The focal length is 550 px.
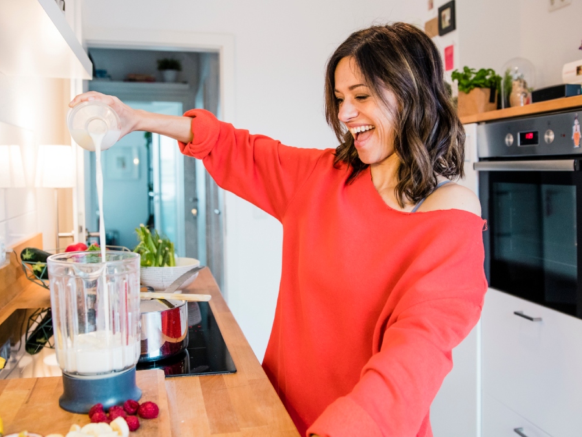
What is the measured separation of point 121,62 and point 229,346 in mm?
3312

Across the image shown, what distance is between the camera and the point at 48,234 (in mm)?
2337

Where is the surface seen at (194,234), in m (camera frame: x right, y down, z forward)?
(-0.65, 0.11, 3.73)

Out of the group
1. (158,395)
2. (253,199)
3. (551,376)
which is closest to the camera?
(158,395)

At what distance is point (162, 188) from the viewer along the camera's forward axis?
4.86 metres

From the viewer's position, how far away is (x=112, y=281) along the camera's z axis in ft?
2.71

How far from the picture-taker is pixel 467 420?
7.36ft

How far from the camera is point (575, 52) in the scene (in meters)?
2.34

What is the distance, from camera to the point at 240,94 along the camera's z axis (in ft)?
10.5

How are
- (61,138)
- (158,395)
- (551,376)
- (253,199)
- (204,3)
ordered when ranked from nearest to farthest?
1. (158,395)
2. (253,199)
3. (551,376)
4. (61,138)
5. (204,3)

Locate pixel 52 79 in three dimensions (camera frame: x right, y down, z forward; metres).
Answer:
(-1.06, -0.62, 2.44)

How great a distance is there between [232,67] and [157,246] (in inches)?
64.6

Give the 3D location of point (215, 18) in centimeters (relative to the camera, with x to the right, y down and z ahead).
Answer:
(-43, -114, 315)

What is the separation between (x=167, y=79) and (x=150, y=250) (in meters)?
2.32

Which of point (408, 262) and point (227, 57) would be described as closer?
point (408, 262)

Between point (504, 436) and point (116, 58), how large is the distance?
3454 mm

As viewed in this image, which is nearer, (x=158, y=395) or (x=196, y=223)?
(x=158, y=395)

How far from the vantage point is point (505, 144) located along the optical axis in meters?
2.07

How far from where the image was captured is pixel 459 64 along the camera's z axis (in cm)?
266

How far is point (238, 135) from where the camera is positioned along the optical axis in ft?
4.29

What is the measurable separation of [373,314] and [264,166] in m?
0.45

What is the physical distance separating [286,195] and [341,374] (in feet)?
1.40

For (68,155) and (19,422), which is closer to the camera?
(19,422)
